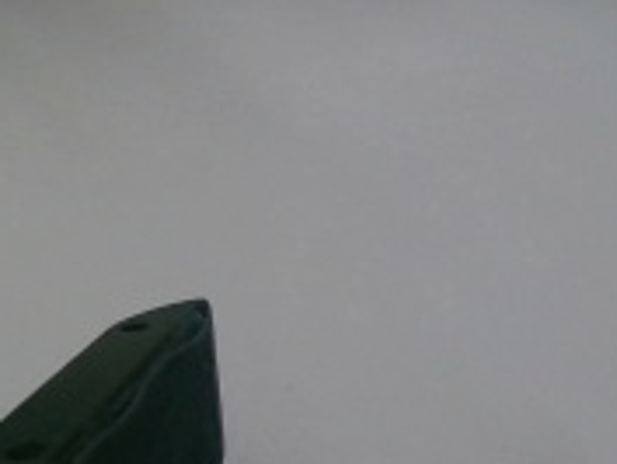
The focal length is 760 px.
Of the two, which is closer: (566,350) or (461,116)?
(566,350)

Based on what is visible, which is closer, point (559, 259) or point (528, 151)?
point (559, 259)

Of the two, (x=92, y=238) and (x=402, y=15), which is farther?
(x=402, y=15)

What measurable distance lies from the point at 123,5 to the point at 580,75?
194 mm

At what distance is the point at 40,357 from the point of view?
18.1cm

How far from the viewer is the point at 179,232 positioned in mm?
219

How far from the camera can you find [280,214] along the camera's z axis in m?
0.23

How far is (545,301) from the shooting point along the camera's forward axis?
214 millimetres

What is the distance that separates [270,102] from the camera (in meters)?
0.28

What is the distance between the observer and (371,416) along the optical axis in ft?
0.58

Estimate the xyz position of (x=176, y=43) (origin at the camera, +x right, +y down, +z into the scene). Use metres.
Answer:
(-0.047, -0.069, 0.301)

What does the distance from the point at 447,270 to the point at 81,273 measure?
98 mm

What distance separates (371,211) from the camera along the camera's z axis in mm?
238

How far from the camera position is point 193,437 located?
3.45 inches

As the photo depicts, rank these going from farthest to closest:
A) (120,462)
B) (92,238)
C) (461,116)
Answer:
(461,116) → (92,238) → (120,462)

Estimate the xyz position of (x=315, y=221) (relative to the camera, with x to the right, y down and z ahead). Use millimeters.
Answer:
(3, -3, 230)

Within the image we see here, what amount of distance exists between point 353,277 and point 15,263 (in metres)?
0.08

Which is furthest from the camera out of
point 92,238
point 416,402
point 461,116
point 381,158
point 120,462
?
point 461,116

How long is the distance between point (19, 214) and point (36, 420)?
0.511 ft

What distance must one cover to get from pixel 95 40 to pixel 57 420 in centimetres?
24.5

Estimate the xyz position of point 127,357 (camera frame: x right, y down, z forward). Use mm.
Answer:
(-18, 13, 83)

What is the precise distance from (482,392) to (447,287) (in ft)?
0.12

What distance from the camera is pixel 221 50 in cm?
30.3
